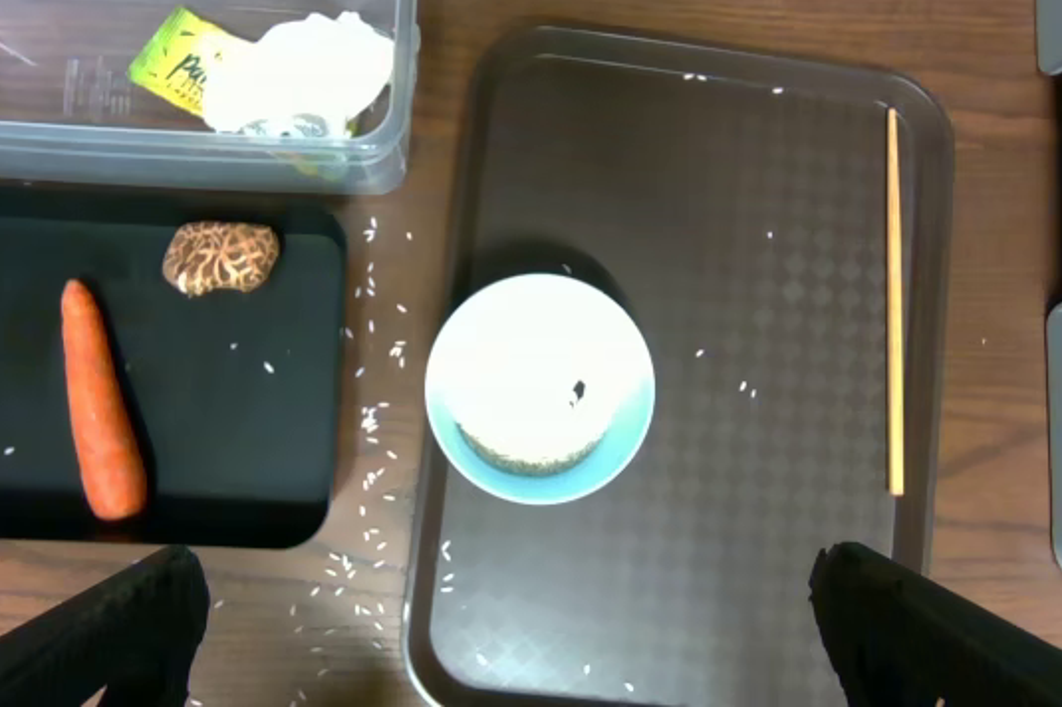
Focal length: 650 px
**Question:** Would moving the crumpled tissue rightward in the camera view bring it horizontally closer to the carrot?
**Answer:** No.

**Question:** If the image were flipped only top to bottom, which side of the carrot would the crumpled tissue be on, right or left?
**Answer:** Right.

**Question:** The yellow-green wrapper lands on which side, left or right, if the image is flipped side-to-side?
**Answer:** Right.

